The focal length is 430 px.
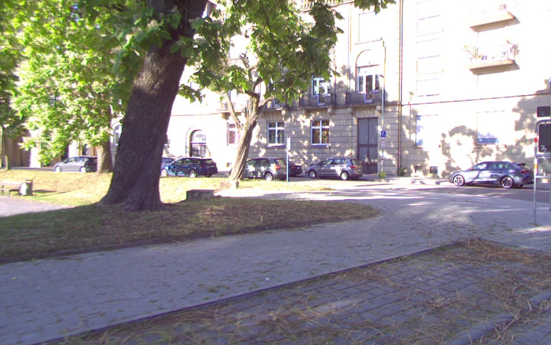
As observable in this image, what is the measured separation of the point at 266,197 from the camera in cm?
1194

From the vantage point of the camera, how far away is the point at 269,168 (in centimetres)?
2673

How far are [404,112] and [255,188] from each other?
20.0 meters

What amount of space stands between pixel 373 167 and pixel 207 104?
18282 millimetres

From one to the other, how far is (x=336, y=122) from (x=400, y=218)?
89.3 ft

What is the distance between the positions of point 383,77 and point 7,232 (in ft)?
91.2

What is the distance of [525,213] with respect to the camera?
995 centimetres

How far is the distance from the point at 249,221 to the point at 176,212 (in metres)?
1.35

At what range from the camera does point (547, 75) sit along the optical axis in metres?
25.5

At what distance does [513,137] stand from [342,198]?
19689 millimetres

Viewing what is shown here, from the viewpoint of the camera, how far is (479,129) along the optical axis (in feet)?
94.2

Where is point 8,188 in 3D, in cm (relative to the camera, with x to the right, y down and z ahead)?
(-1385, 79, 2335)

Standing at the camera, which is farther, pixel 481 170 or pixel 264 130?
pixel 264 130

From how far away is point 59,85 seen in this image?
21.7 m

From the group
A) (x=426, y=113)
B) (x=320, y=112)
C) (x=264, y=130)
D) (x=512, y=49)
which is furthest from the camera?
(x=264, y=130)

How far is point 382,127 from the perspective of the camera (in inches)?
1320

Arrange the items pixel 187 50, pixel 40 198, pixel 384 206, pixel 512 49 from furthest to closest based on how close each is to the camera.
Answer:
1. pixel 512 49
2. pixel 40 198
3. pixel 384 206
4. pixel 187 50

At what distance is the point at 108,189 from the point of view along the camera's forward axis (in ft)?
27.3

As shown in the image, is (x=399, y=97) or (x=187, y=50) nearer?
(x=187, y=50)

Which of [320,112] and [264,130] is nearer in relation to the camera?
[320,112]

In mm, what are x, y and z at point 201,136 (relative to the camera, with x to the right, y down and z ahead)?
(-7429, -3496, 44100)

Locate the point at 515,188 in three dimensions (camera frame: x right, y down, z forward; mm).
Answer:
(11235, 714, 19699)

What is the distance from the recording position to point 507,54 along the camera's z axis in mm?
25912
